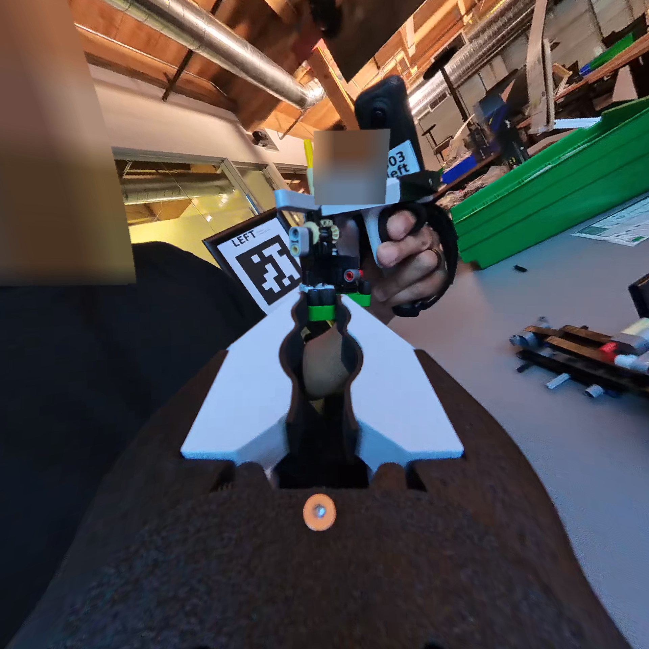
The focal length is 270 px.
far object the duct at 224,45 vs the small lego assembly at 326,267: duct
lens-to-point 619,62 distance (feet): 7.6
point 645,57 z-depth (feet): 8.4
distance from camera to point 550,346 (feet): 0.7
